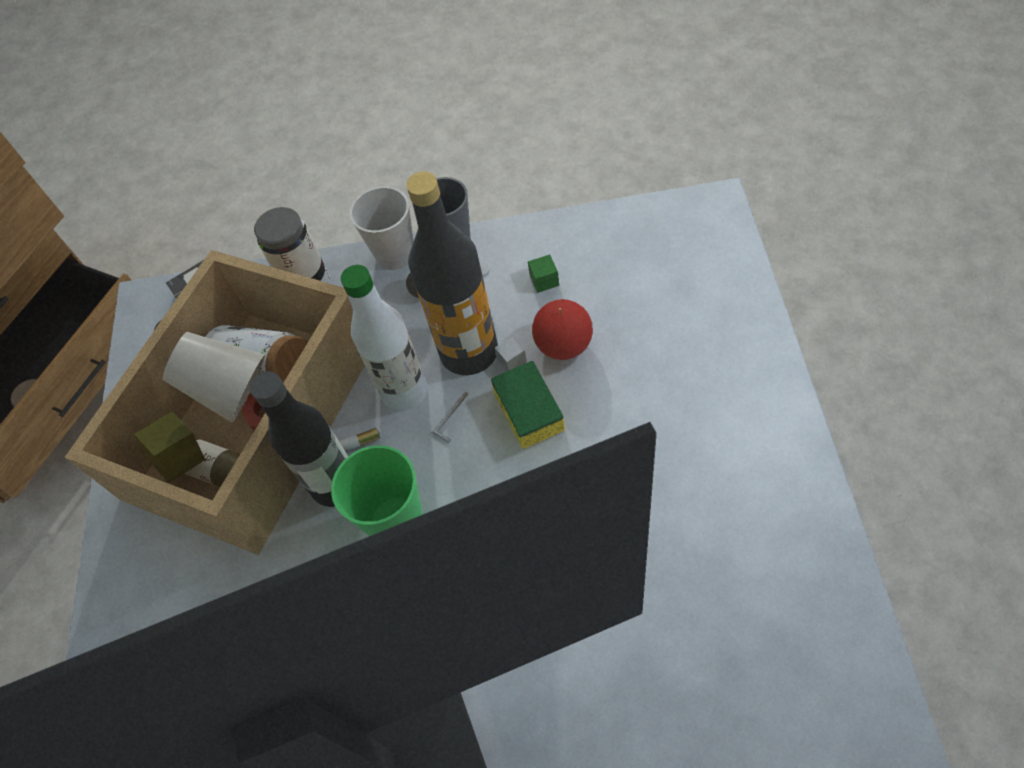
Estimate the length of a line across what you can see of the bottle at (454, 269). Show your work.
Actual size ≈ 7.3 cm
Opposite edges: (414, 283), (479, 262)
Size in pixels = √((479 - 414)² + (283 - 262)²) = 68 px
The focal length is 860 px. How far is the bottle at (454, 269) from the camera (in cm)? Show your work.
Distance = focal length × actual size / size in pixels = 860 × 7.3 / 68 = 92.3 cm
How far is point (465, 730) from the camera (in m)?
0.85
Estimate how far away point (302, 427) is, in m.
0.87
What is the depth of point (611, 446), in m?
0.48
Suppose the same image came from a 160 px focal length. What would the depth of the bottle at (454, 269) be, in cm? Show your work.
Distance = focal length × actual size / size in pixels = 160 × 7.3 / 68 = 17.2 cm
